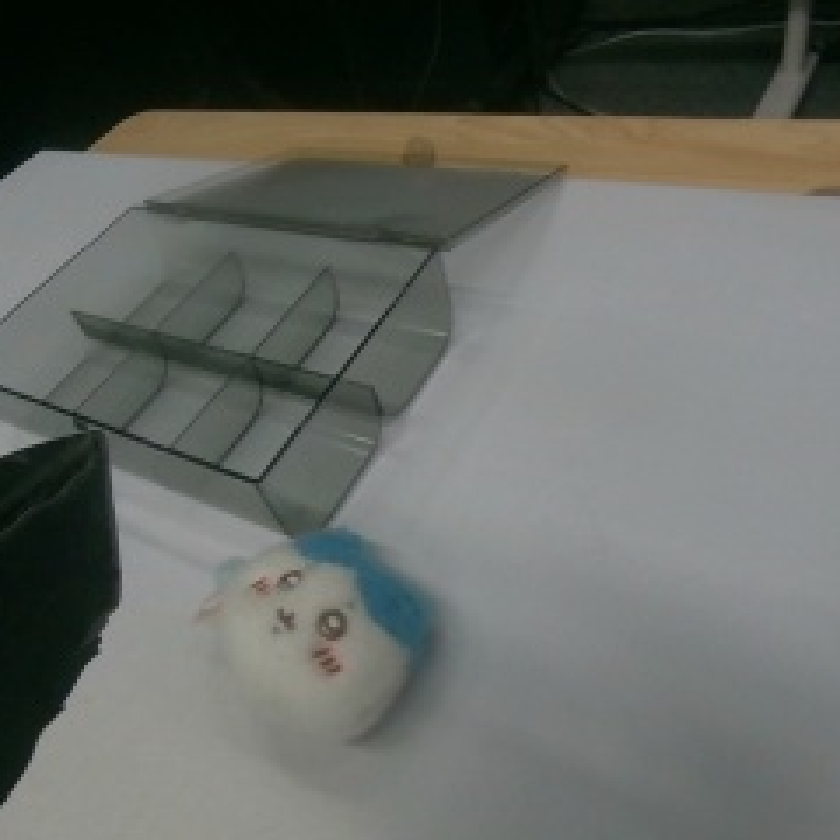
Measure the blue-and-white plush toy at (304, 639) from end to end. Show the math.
Real size ≈ 5.2 cm
Edge pixels: (248, 696), (379, 565)
Apparent size = sqrt((379 - 248)^2 + (696 - 565)^2) = 185 px
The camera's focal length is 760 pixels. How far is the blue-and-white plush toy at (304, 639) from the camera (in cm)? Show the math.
Depth = focal length * real size / apparent size = 760 * 5.2 / 185 = 21.4 cm
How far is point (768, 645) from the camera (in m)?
0.211
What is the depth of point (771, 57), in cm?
156.6
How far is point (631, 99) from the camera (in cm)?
158.8
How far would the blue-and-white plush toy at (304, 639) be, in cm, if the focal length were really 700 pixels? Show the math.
Depth = focal length * real size / apparent size = 700 * 5.2 / 185 = 19.7 cm
